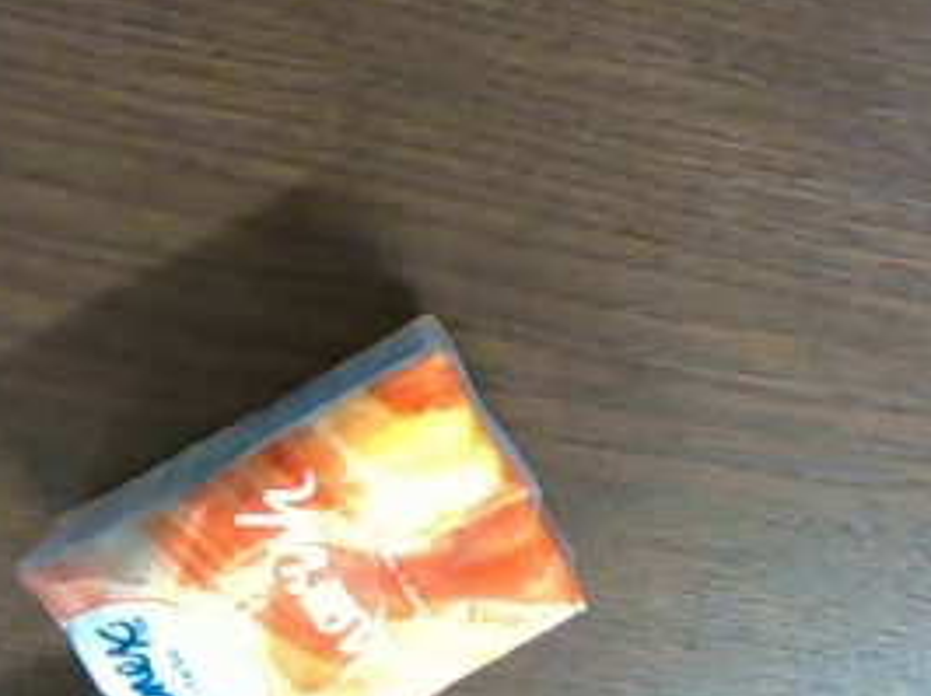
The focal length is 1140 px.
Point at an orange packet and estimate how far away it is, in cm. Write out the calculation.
Pixel: (323, 564)
Endpoints: (103, 687), (516, 458)
Span in the image = √((516 − 103)² + (687 − 458)²) = 472 px
True span ≈ 7.2 cm
Distance = focal length × true span / span in the image = 1140 × 7.2 / 472 = 17.4 cm
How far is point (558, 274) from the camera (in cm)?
19.8
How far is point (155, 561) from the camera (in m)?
0.169
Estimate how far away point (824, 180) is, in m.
0.200
